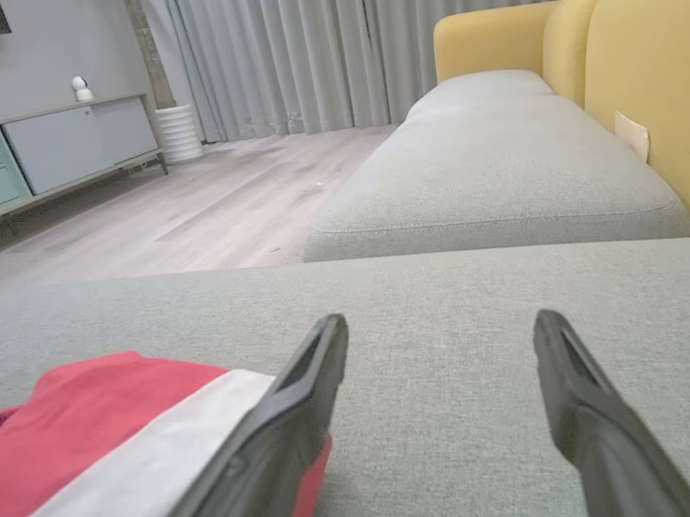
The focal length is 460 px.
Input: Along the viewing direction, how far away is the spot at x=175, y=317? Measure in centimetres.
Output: I'd estimate 40.3 cm.
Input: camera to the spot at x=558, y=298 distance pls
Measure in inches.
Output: Maybe 12.0 in.
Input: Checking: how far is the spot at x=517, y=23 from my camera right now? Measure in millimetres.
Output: 2463 mm.
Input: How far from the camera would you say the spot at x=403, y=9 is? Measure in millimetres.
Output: Roughly 3440 mm.
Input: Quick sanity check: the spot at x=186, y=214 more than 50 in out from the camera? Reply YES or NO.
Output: YES
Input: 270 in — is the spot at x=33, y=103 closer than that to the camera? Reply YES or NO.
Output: YES
